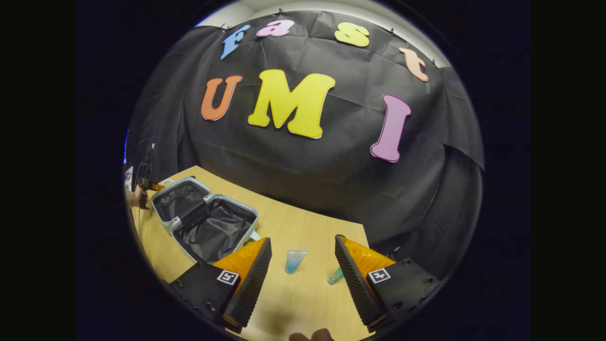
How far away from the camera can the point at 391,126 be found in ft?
1.757

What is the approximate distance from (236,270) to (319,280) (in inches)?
16.75

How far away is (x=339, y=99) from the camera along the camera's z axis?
0.546 m

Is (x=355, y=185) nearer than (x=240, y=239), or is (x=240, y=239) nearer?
(x=240, y=239)

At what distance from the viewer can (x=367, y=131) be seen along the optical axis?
1.875 feet

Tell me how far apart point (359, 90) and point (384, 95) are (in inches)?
4.53

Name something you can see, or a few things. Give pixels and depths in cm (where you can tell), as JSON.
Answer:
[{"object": "blue tube", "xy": [294, 261]}, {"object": "open suitcase", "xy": [235, 204], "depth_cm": 54.5}, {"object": "small green bottle", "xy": [335, 276], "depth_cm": 36.6}]

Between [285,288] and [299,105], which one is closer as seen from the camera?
[285,288]

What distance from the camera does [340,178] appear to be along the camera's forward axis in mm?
687

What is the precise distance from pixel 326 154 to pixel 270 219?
392 mm

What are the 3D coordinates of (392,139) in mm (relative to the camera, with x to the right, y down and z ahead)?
(394, -221, 558)

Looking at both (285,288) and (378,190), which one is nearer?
(285,288)

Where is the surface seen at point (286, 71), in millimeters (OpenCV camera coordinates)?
(-63, -586, 527)

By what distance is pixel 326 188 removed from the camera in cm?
72.6

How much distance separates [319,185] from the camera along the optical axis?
2.387 ft

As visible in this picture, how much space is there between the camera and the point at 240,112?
62.6 centimetres

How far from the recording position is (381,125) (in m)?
0.547

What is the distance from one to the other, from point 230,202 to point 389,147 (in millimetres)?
702
